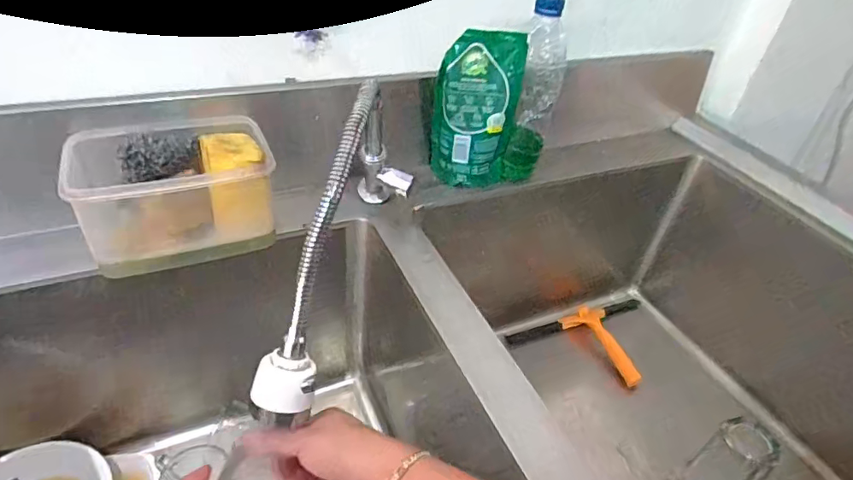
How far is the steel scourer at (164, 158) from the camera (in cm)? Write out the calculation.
Edges: (119, 160), (199, 151)
Actual size ≈ 7.7 cm
Size in pixels = √((199 - 119)² + (160 - 151)²) = 81 px
Focal length ≈ 510 px
Depth = focal length × actual size / size in pixels = 510 × 7.7 / 81 = 48.5 cm
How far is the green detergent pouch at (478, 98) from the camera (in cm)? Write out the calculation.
Edges: (486, 29), (463, 187)
Actual size ≈ 19.2 cm
Size in pixels = √((486 - 463)² + (187 - 29)²) = 160 px
Depth = focal length × actual size / size in pixels = 510 × 19.2 / 160 = 61.2 cm
